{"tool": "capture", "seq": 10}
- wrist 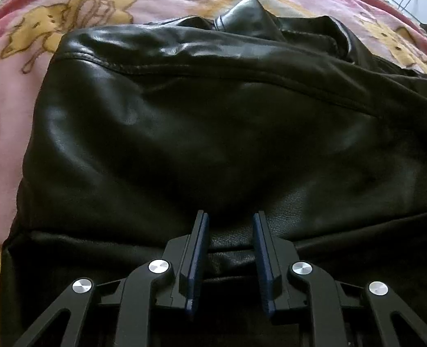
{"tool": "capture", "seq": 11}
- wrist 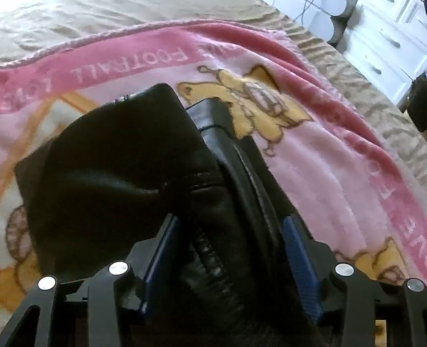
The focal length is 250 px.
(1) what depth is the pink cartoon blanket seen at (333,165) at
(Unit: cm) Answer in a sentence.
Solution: It's about 35.9 cm away.
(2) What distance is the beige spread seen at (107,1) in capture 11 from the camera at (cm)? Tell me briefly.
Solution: Somewhere near 63.5 cm.
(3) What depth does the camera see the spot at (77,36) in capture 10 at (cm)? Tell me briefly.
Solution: 15.0 cm, roughly.
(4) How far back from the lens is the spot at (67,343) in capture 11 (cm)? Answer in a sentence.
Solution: Its depth is about 5.3 cm.
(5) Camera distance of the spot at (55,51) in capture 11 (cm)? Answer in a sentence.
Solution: It's 43.4 cm away.
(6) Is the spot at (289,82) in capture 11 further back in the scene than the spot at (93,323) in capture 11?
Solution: Yes.
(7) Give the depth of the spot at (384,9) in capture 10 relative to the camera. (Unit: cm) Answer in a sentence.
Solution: The spot at (384,9) in capture 10 sits about 43.9 cm away.
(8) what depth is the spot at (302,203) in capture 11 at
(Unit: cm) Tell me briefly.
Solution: Depth: 31.9 cm.
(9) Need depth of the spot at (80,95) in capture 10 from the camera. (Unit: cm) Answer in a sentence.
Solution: I'd say 12.7 cm.
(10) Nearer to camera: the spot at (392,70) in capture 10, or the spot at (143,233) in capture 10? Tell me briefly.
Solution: Closer: the spot at (143,233) in capture 10
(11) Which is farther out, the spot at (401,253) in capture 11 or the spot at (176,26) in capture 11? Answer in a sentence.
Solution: The more distant is the spot at (176,26) in capture 11.
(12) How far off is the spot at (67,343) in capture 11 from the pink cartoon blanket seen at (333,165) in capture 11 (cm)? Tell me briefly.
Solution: 38.7 cm or so.
